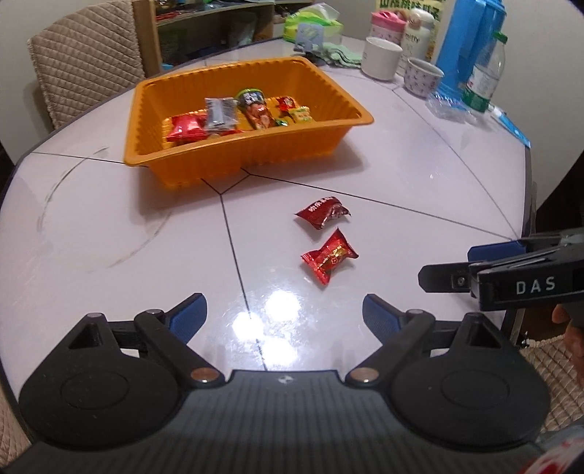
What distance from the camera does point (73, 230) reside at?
0.251m

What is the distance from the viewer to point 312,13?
556 millimetres

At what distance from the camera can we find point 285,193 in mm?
301

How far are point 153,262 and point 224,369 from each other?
122mm

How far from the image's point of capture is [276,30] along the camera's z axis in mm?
1076

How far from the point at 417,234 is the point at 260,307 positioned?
191 millimetres

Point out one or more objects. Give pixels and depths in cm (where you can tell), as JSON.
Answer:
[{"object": "tall blue container", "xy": [470, 39], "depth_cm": 36.7}, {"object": "white mug", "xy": [380, 58], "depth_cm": 46.8}, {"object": "red packet", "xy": [185, 128], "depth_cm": 31.3}, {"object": "grey packet", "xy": [219, 113], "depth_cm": 34.2}, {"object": "clear water bottle", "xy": [485, 77]}, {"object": "dark red wrapped candy", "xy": [323, 211], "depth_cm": 27.0}]

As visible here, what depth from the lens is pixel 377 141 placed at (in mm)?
376

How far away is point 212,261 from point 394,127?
1.171 feet

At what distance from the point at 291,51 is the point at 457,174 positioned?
19.74 inches

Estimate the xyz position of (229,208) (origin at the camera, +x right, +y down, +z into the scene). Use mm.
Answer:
(-59, -23, 285)

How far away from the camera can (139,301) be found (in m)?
0.218

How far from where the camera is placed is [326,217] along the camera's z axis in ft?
0.870

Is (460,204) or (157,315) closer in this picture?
(157,315)

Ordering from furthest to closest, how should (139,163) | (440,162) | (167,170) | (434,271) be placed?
1. (440,162)
2. (167,170)
3. (139,163)
4. (434,271)

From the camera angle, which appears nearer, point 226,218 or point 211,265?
point 211,265

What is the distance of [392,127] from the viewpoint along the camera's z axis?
405mm

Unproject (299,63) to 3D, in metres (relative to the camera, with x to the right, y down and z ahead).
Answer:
(0.023, -0.272, 0.384)
